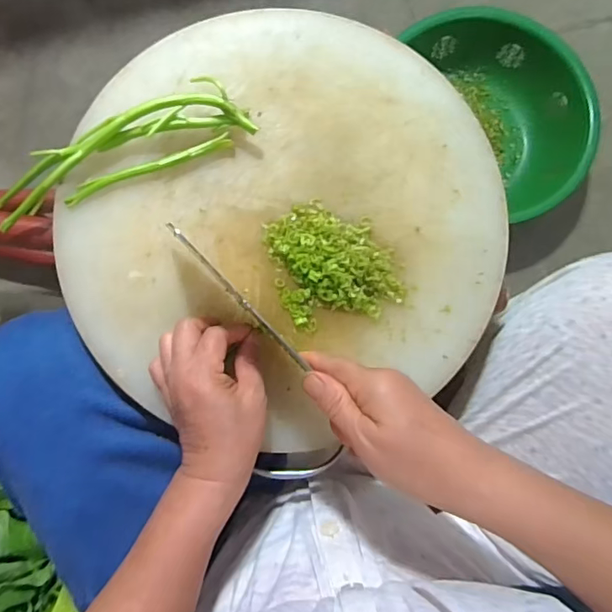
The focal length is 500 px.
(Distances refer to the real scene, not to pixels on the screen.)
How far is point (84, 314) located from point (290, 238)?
0.180 m

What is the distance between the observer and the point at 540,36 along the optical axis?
2.476ft

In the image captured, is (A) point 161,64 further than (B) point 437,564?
Yes

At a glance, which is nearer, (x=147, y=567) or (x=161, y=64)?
(x=147, y=567)

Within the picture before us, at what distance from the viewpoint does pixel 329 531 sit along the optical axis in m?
0.395

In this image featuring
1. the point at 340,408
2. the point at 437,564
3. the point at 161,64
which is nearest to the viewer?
the point at 340,408

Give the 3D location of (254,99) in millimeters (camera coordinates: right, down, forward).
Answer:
(-47, -182, 422)

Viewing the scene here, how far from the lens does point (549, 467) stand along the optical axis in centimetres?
42.2

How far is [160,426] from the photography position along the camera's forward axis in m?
0.416

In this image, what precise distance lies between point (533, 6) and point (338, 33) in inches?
26.50

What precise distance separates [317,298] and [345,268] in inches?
1.34

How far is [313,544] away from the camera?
38.9cm

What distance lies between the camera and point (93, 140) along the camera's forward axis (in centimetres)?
38.9

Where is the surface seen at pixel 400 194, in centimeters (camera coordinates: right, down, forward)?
(7.9, -9.7, 42.6)

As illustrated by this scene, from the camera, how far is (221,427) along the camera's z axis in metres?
0.348

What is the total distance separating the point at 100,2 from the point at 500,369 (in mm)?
903

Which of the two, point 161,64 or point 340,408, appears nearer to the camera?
point 340,408

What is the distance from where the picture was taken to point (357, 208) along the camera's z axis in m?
0.425

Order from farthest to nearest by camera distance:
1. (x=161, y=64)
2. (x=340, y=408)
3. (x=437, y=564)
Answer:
(x=161, y=64) > (x=437, y=564) > (x=340, y=408)

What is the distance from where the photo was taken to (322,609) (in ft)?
1.045

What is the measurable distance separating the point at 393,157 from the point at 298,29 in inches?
5.62

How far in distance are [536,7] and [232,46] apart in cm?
73.2

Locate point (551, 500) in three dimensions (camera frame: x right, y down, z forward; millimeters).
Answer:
(133, 104, 295)
